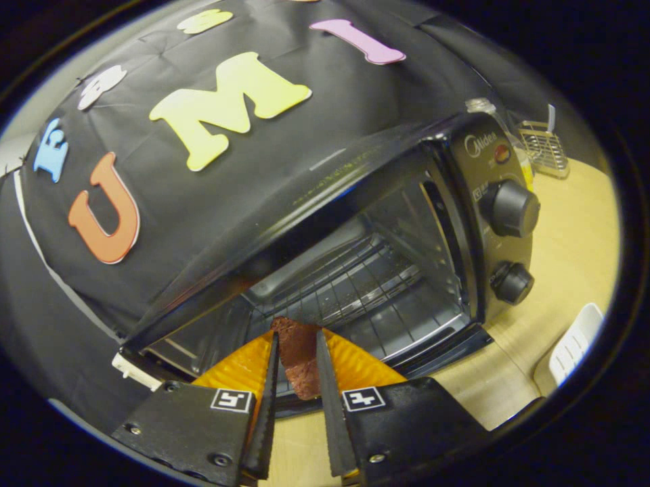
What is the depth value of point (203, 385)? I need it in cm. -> 6.5 cm
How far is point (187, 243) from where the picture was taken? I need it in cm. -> 47.2 cm
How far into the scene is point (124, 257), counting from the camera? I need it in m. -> 0.439 m
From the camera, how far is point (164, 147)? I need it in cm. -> 37.7 cm
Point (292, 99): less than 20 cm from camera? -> no
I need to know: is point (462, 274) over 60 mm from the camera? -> yes
